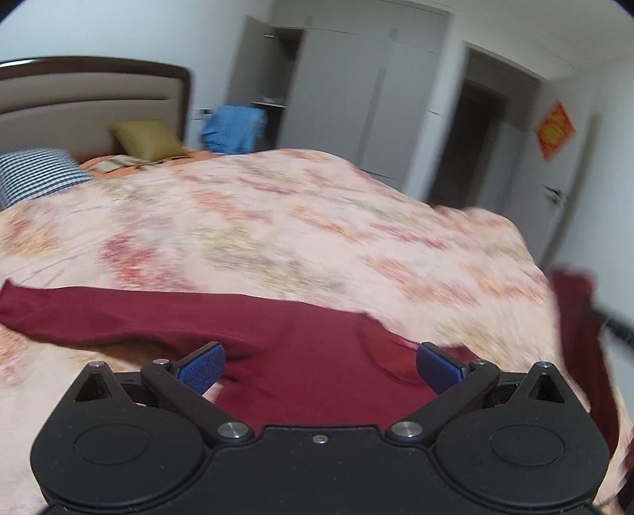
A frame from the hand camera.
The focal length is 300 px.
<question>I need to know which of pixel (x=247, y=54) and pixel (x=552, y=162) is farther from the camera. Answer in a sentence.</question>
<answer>Comparing pixel (x=552, y=162) and pixel (x=247, y=54), the more distant object is pixel (x=247, y=54).</answer>
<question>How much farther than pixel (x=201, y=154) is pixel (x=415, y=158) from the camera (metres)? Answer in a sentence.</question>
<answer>How much farther pixel (x=415, y=158) is than pixel (x=201, y=154) from the camera: 0.80m.</answer>
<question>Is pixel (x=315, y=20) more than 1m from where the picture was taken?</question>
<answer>Yep</answer>
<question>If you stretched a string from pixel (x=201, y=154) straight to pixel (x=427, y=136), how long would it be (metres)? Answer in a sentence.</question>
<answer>The straight-line distance between pixel (x=201, y=154) and pixel (x=427, y=136) is 1.90m.</answer>
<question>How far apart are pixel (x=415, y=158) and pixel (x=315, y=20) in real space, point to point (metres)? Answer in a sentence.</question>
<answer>The straight-line distance between pixel (x=415, y=158) and pixel (x=315, y=20) is 1.71m.</answer>
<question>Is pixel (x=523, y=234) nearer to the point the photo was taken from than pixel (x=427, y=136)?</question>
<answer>Yep</answer>
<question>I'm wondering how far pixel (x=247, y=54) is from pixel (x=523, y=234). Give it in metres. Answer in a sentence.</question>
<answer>The real-world distance between pixel (x=523, y=234) and pixel (x=247, y=54) is approximately 2.97m.</answer>
